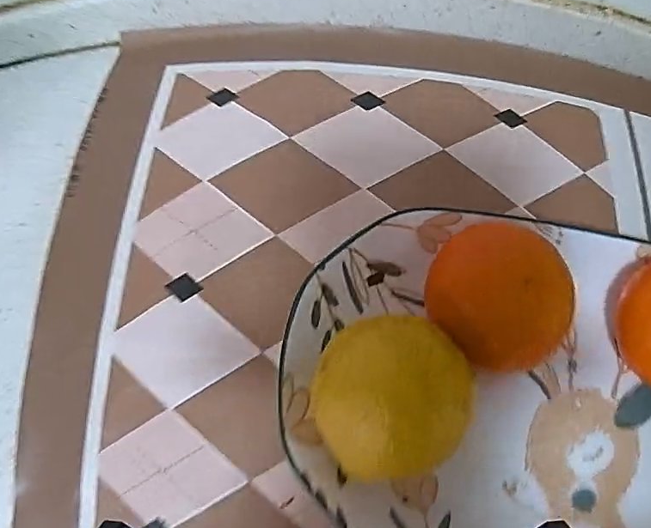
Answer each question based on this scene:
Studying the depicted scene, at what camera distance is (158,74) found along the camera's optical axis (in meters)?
0.309

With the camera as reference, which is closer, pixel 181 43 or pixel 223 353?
pixel 223 353

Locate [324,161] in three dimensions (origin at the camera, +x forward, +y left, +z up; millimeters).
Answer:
(279, 1, 55)

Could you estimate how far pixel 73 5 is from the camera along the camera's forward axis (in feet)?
0.948

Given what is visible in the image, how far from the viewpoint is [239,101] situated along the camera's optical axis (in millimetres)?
297

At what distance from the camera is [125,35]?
31.7 cm

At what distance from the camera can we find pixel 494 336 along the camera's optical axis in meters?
0.192

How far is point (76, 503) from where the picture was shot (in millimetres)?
217

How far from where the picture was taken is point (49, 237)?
270 millimetres

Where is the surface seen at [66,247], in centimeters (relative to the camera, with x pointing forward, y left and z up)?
(26.6, 14.1, 1.4)

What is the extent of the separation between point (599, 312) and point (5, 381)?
1.021ft

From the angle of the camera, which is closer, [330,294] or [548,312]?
[548,312]

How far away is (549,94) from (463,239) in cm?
15.9

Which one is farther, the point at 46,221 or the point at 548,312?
the point at 46,221

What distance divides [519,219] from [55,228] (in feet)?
0.797

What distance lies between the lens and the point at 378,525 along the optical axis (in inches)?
7.57

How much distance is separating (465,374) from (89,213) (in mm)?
215
